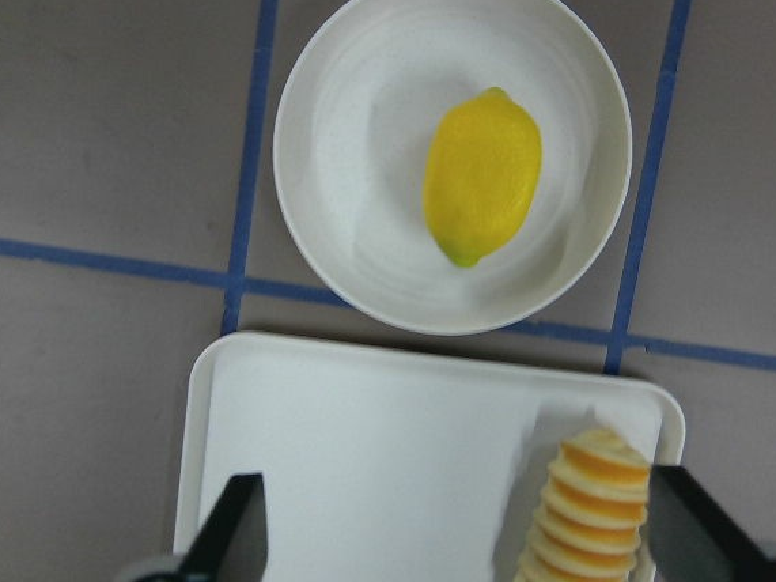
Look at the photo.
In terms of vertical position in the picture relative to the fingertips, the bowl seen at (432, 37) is further up.
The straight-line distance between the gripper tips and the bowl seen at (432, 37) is 26.8 cm.
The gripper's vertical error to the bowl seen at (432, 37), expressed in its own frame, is 16.1 cm up.
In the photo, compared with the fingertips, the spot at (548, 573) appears lower.
